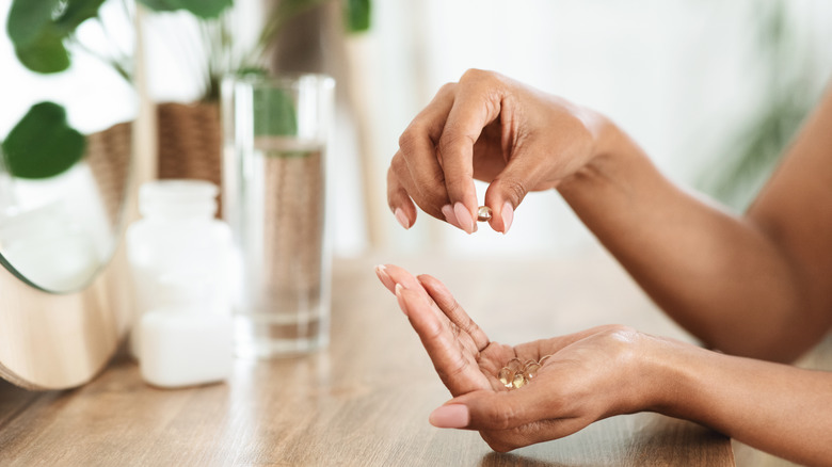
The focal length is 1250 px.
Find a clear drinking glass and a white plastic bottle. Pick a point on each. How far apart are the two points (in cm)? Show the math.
Clear drinking glass: at (277, 209), depth ~ 71.8 cm
White plastic bottle: at (177, 246), depth ~ 67.5 cm
Gap in the image plane ~ 5.4 cm
Depth gap = 71.8 - 67.5 = 4.3 cm
Distance = sqrt(gap in the image plane**2 + depth gap**2) = sqrt(5.4**2 + 4.3**2) = 6.9 cm
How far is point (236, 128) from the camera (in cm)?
71.3
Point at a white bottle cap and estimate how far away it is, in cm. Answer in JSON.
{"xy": [177, 198], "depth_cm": 67.4}
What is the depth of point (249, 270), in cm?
72.4
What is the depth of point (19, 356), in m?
0.610
